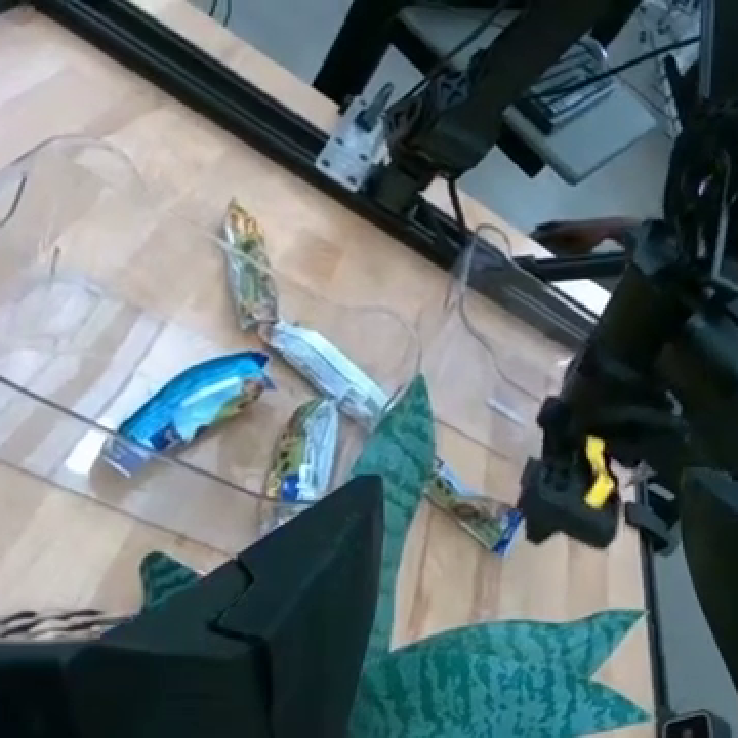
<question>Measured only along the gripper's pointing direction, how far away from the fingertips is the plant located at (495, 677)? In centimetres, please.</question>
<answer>6.7 cm</answer>
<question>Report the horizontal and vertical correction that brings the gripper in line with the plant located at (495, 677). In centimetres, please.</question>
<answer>Left by 0.1 cm, down by 10.5 cm</answer>
